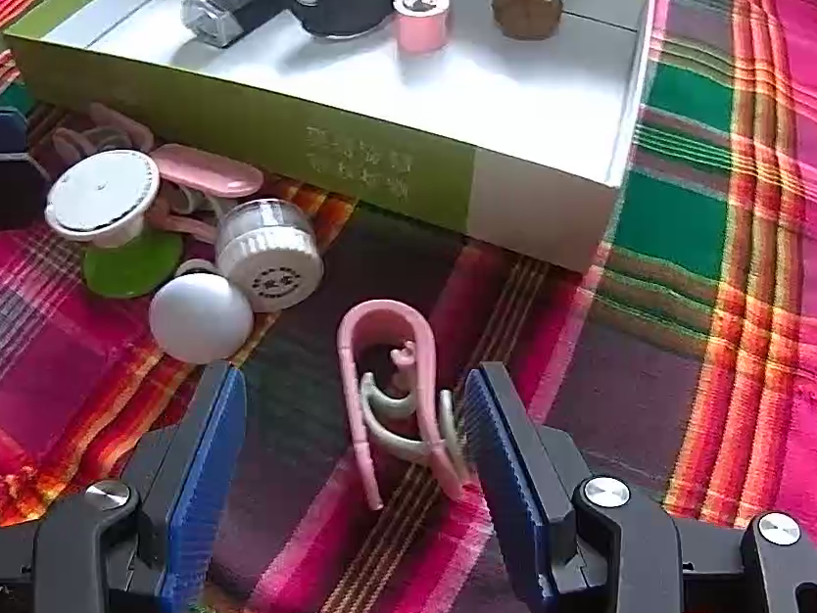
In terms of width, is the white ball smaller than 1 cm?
No
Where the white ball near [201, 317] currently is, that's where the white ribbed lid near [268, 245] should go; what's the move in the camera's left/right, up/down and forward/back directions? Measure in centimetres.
left: 1.6 / down: 1.7 / back: 0.5
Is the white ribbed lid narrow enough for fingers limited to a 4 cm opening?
Yes
